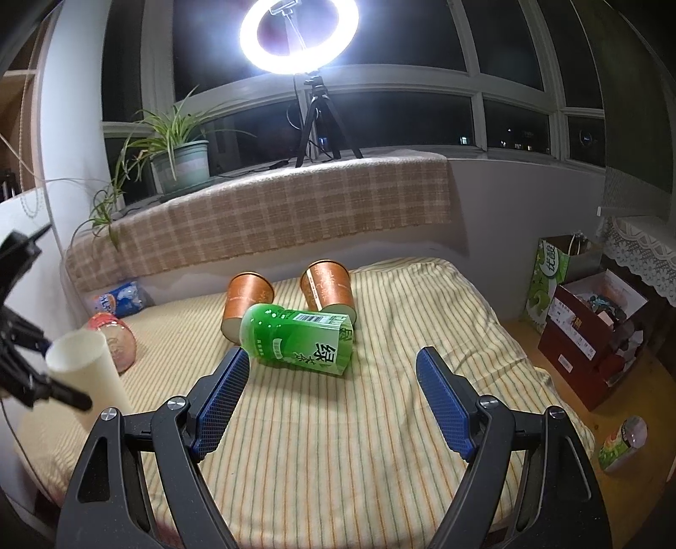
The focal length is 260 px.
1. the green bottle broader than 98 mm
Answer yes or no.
No.
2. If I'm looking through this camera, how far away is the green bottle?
256 mm.
